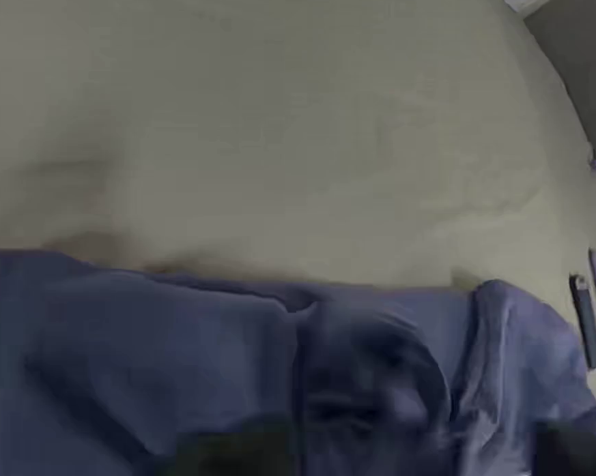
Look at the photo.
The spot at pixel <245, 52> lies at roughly 0.22 meters from the camera.
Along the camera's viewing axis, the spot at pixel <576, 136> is 0.69 meters out.
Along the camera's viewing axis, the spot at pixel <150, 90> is 0.18 meters out.
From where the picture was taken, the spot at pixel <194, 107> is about 0.19 meters away.
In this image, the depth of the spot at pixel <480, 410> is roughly 0.20 meters.
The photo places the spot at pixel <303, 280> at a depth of 0.20 meters.
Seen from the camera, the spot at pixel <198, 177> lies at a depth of 0.18 meters.
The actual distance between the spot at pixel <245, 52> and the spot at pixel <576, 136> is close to 0.80 meters.
